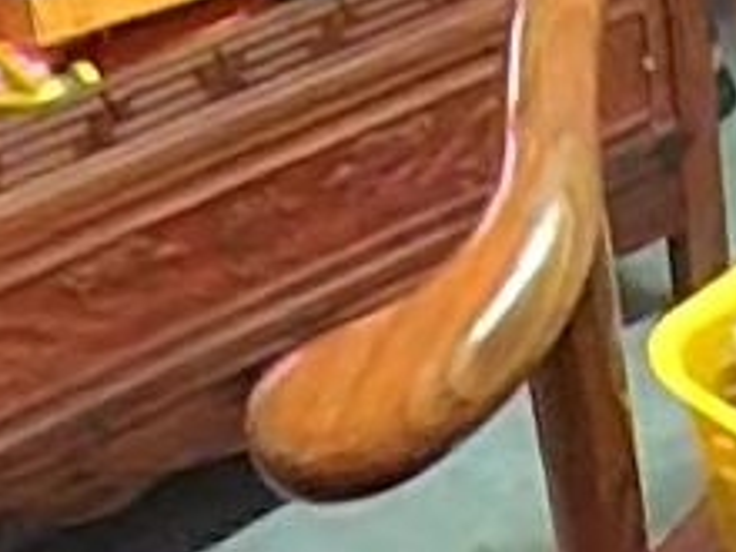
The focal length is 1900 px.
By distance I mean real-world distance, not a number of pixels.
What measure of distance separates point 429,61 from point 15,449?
13.15 inches

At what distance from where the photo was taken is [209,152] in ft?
3.684

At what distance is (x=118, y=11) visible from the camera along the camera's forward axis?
3.676ft

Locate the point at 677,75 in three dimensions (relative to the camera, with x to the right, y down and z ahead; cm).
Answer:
(20.2, -13.1, 122.7)

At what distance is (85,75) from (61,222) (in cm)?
8.4

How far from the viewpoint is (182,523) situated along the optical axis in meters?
1.223

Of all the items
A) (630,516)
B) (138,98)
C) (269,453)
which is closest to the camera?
(269,453)

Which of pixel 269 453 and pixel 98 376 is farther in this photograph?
pixel 98 376

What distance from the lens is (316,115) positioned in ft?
3.718

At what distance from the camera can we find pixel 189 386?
116.6cm

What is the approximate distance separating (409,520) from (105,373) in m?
0.268

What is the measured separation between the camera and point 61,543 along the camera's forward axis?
119.9 cm

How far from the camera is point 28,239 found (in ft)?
3.593

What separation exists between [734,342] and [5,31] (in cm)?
60.2

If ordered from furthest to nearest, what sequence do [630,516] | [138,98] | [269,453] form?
[138,98], [630,516], [269,453]

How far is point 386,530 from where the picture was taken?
1.311m

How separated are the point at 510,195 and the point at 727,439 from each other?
172 millimetres

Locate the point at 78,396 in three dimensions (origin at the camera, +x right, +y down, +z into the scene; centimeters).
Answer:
(-16.9, 7.1, 114.8)

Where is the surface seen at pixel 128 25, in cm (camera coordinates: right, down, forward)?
(-13.8, -14.6, 113.1)

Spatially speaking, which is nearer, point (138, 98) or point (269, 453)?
point (269, 453)

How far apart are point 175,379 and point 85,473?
0.252ft

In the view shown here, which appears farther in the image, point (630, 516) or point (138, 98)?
point (138, 98)

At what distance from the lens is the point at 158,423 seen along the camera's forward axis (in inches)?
45.99
